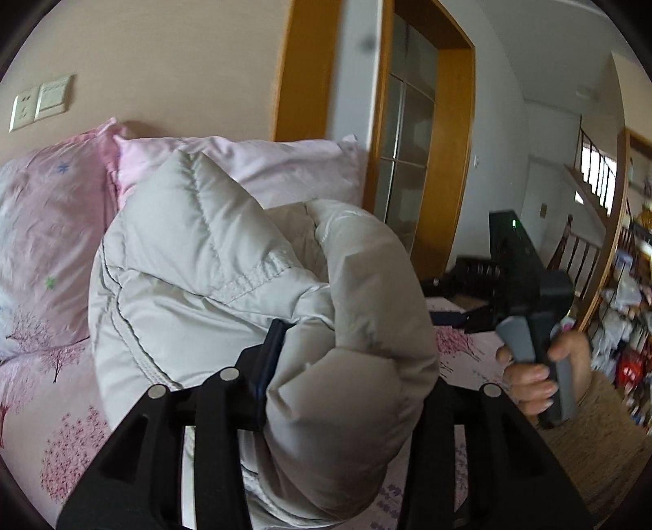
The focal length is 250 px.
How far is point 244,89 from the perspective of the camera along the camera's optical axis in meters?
0.450

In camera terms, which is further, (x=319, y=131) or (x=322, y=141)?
(x=319, y=131)

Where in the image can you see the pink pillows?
(49, 228)

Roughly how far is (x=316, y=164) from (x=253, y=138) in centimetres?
18.5

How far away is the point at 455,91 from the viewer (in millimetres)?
1197

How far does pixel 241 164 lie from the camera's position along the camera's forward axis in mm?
397

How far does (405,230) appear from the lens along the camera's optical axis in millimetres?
1659

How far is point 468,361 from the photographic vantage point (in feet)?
1.215

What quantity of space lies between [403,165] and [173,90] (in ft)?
4.412

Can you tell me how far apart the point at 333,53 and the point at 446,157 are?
1.197 m

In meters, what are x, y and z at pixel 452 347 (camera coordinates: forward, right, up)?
(0.406, 0.238, -0.153)

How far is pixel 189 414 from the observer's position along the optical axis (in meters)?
0.065

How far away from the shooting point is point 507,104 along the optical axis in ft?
5.205

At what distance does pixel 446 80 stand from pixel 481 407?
1910 millimetres

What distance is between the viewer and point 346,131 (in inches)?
26.75

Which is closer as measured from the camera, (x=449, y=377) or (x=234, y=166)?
(x=449, y=377)

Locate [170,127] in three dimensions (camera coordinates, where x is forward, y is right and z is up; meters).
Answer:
(0.389, -0.321, 0.287)

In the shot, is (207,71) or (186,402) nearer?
(186,402)
